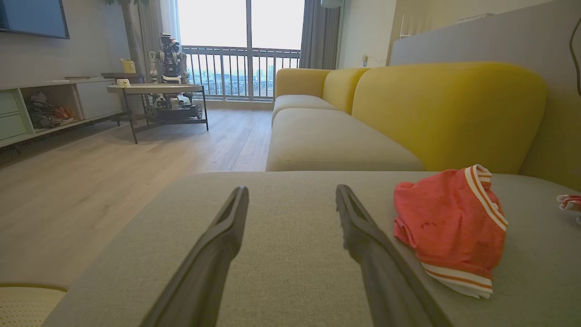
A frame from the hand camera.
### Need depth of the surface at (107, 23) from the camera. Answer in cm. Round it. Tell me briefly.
The range from the camera to the surface at (107, 23) is 254 cm.

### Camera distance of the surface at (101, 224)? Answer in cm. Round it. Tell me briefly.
From where the picture was taken, the surface at (101, 224) is about 90 cm away.

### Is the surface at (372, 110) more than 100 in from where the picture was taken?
No.

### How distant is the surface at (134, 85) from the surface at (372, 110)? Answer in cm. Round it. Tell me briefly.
Measured in 3D, the distance from the surface at (372, 110) to the surface at (134, 85) is 214 cm.

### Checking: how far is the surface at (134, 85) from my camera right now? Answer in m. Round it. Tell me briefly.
From where the picture was taken, the surface at (134, 85) is about 2.04 m away.

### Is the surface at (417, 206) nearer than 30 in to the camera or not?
Yes.

